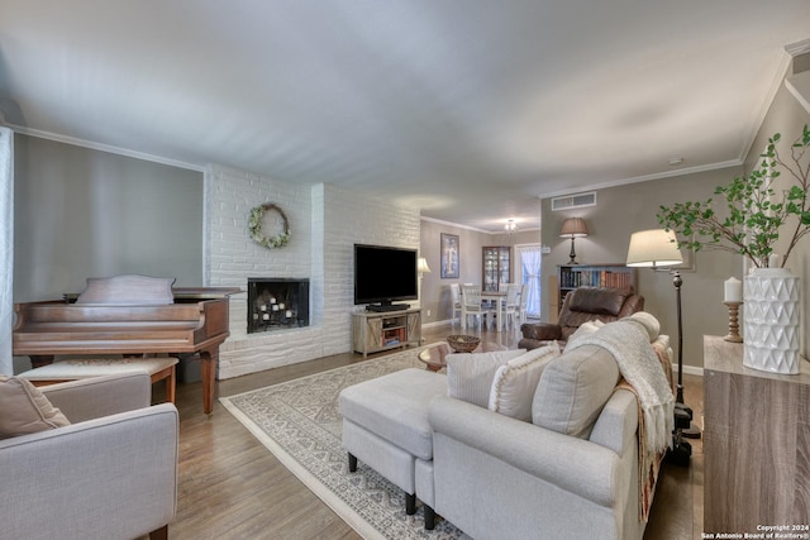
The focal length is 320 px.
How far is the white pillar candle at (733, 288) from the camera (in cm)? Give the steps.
Endpoints: (733, 276), (733, 303)
Physical span ≈ 14.3 cm
Span in the image = 303 − 276 = 27 px
Distance = focal length × physical span / span in the image = 320 × 14.3 / 27 = 169.5 cm
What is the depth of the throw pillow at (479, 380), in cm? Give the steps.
Endpoints: (447, 355), (521, 355)
Physical span ≈ 32.5 cm
Span in the image = 521 − 447 = 74 px
Distance = focal length × physical span / span in the image = 320 × 32.5 / 74 = 140.5 cm
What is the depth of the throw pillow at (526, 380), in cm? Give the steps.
Endpoints: (555, 341), (519, 420)
Physical span ≈ 34.1 cm
Span in the image = √((555 − 519)² + (420 − 341)²) = 87 px
Distance = focal length × physical span / span in the image = 320 × 34.1 / 87 = 125.4 cm
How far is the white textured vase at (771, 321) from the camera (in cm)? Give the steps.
Endpoints: (772, 267), (772, 373)
Physical span ≈ 38.9 cm
Span in the image = 373 − 267 = 106 px
Distance = focal length × physical span / span in the image = 320 × 38.9 / 106 = 117.4 cm
